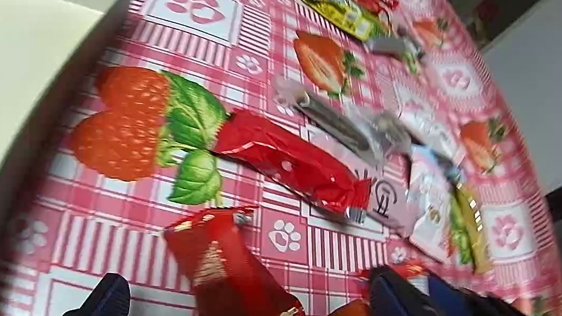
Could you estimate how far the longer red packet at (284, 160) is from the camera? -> 172 mm
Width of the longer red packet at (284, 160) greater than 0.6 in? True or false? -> true
